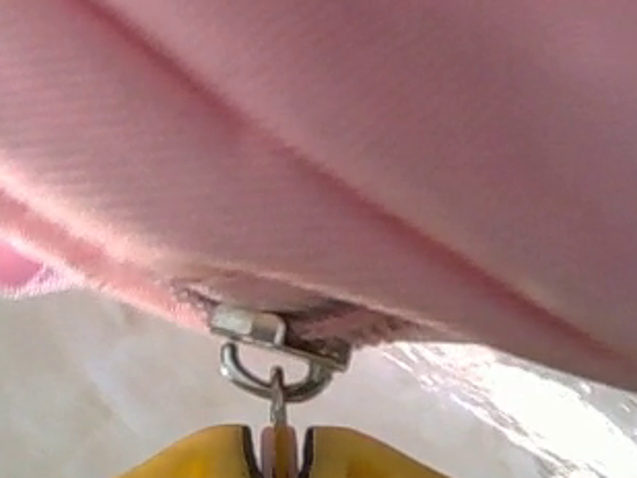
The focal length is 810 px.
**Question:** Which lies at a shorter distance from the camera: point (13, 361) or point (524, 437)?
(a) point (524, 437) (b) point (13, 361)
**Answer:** a

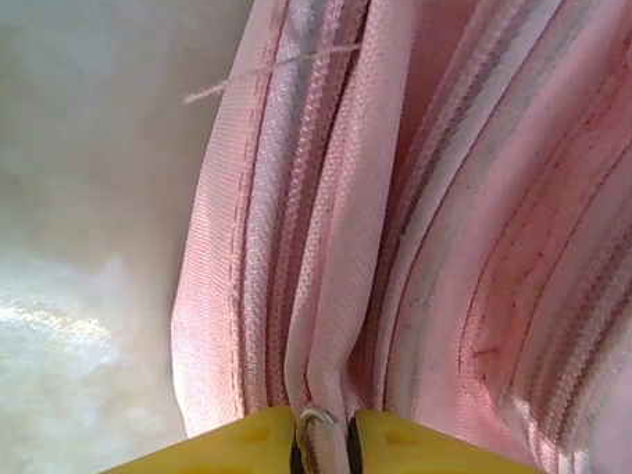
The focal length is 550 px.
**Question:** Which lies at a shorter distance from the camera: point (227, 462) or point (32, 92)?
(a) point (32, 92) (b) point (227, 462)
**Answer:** b

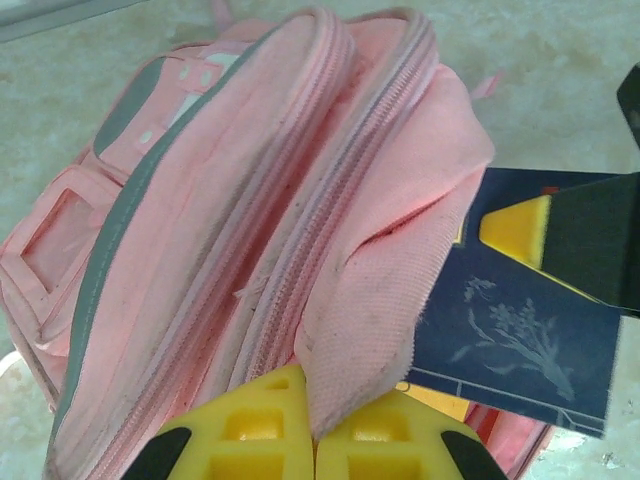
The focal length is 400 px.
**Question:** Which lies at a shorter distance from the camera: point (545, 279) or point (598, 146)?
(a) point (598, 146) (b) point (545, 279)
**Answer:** b

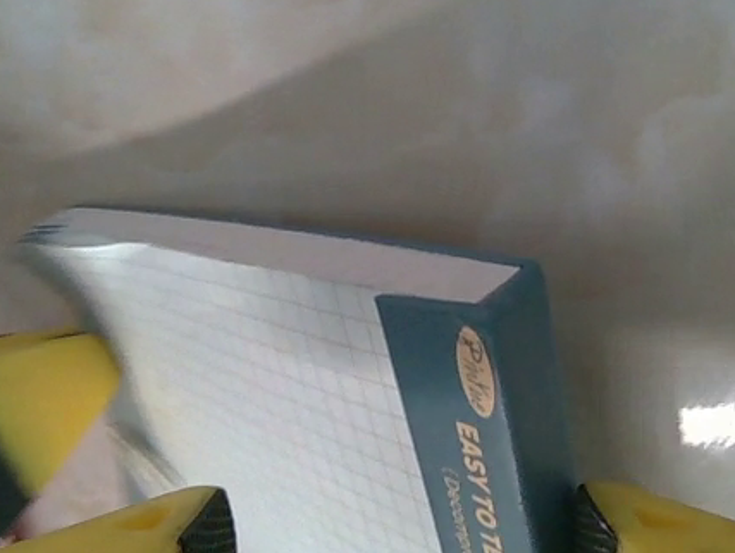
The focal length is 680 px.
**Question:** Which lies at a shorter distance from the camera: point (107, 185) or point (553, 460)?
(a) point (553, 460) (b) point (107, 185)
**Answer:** a

